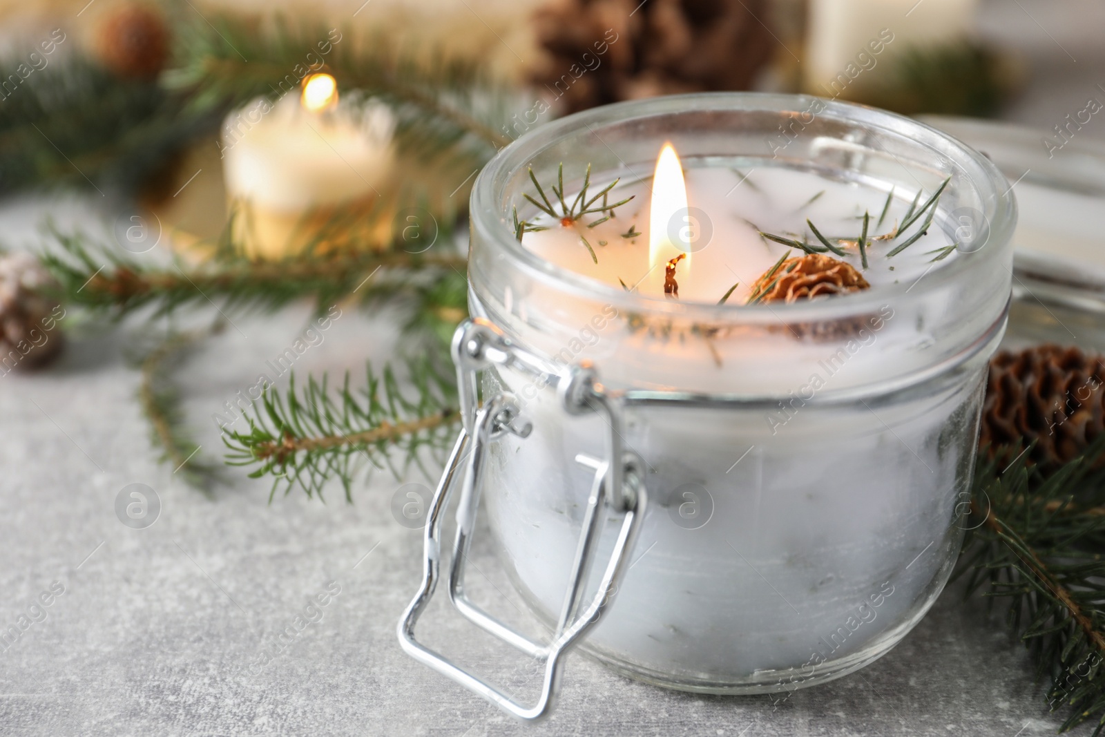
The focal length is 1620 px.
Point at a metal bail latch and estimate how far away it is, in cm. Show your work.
Pixel: (471, 469)
Edges: (517, 714), (530, 356)
Span in the image = sqrt((530 - 517)^2 + (714 - 356)^2) = 358 px
True span: about 6.0 cm
Distance from the camera = focal length * true span / span in the image = 1620 * 6.0 / 358 = 27.2 cm
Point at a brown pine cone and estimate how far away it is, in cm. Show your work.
Pixel: (812, 286)
Edges: (765, 272), (880, 322)
Span in the image = sqrt((880 - 765)^2 + (322 - 272)^2) = 125 px
True span: about 2.1 cm
Distance from the camera = focal length * true span / span in the image = 1620 * 2.1 / 125 = 27.2 cm
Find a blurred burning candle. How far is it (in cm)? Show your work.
Pixel: (305, 169)
Edges: (235, 228), (382, 105)
Span in the image = sqrt((382 - 235)^2 + (228 - 105)^2) = 192 px
True span: about 5.4 cm
Distance from the camera = focal length * true span / span in the image = 1620 * 5.4 / 192 = 45.6 cm
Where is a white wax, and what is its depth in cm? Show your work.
Pixel: (738, 233)
Edges: (526, 243), (940, 230)
Span in the image = sqrt((940 - 526)^2 + (243 - 230)^2) = 414 px
True span: about 7.6 cm
Distance from the camera = focal length * true span / span in the image = 1620 * 7.6 / 414 = 29.7 cm
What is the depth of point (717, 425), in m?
0.258
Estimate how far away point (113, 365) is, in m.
0.403
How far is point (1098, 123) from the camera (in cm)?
50.3
